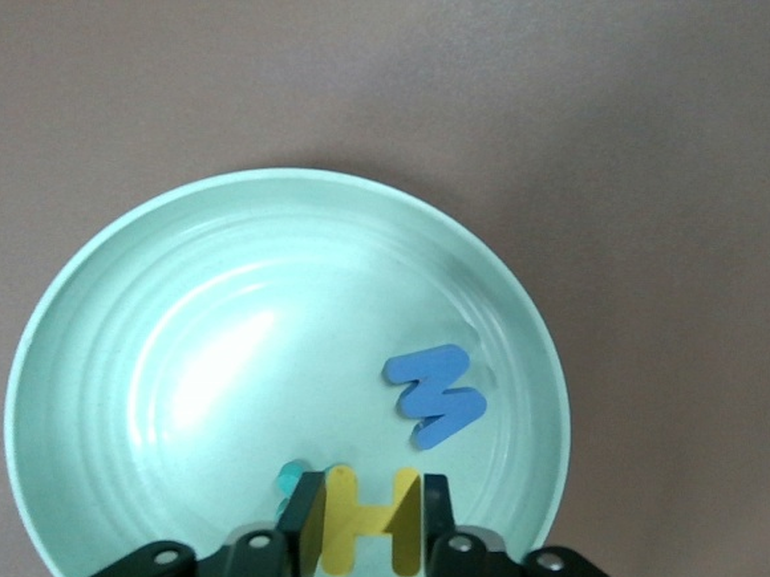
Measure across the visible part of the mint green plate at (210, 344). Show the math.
True span ≈ 18.7 cm
Edges: (8, 387), (555, 353)
Span in pixels = sqrt((555 - 8)^2 + (387 - 353)^2) = 548 px
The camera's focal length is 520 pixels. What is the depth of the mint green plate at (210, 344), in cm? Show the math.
Distance from the camera = focal length * true span / span in pixels = 520 * 18.7 / 548 = 17.7 cm
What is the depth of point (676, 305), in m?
0.21
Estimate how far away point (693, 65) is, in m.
0.19
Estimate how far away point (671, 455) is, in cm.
22.3
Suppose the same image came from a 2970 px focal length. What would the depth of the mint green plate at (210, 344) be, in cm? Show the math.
Distance from the camera = focal length * true span / span in pixels = 2970 * 18.7 / 548 = 101.3 cm
